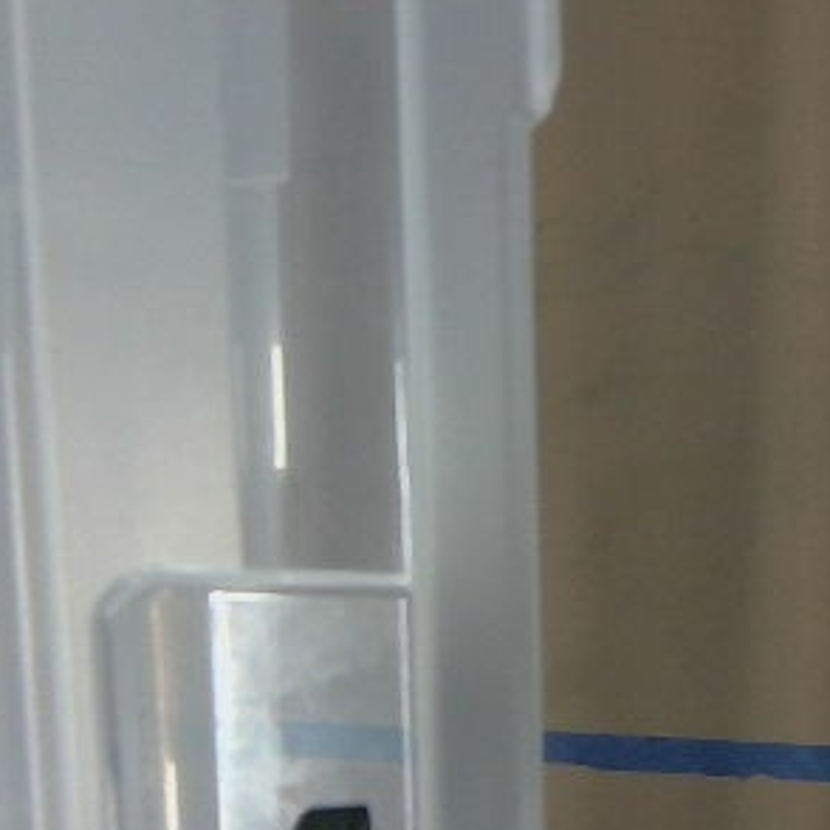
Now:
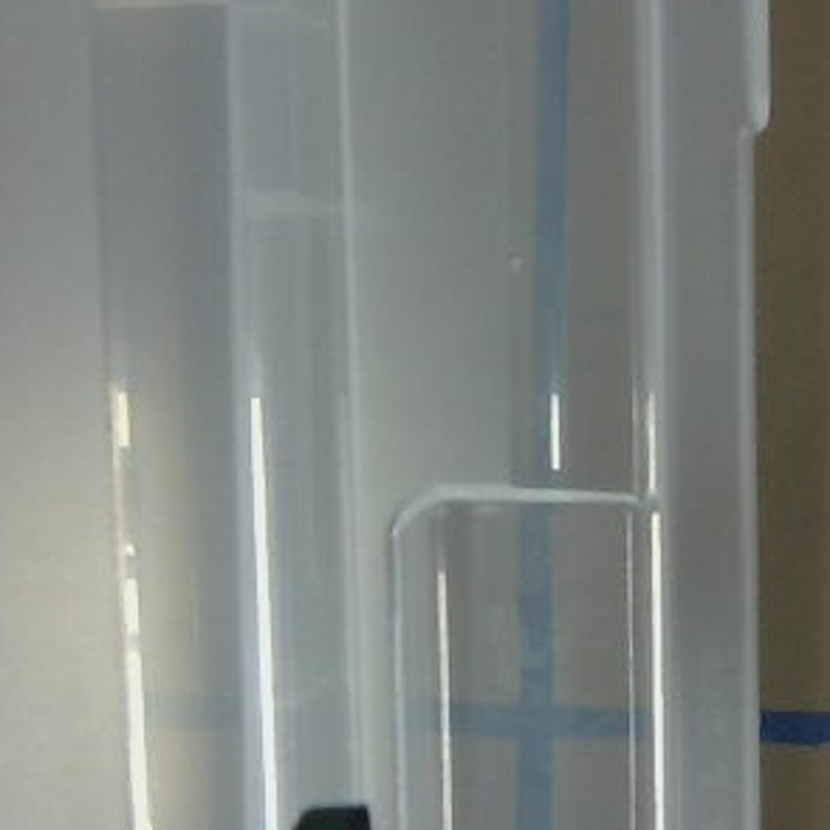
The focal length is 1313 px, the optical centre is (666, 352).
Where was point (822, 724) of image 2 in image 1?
[752, 754]
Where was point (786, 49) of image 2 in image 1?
out of view
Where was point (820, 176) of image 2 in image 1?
[753, 144]
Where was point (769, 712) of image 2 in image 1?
[693, 741]
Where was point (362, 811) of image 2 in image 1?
on the gripper
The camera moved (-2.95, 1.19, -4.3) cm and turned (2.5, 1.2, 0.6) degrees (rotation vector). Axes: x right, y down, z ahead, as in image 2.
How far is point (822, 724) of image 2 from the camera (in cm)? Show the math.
In image 1: (752, 754)
Lens distortion: small
With the camera's turn undone = (752, 754) rotated by (-2.5, -1.2, -0.6) degrees = (730, 816)
Shift in x = 730 − 822 = -92 px
Pixels from centre = 730 − 666 = 64 px
Depth = (focal length × move right − pixels from centre × move ahead) / shift = (1313 × (-2.95) − 64 × (-4.3)) / (-92) = (-3873.35 − (-275.2)) / (-92) = -3598.15 / (-92) = 39.1 cm
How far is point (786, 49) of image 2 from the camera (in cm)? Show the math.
In image 1: out of view, so can't triangulate
Depth by eye ≈ 37.1 cm
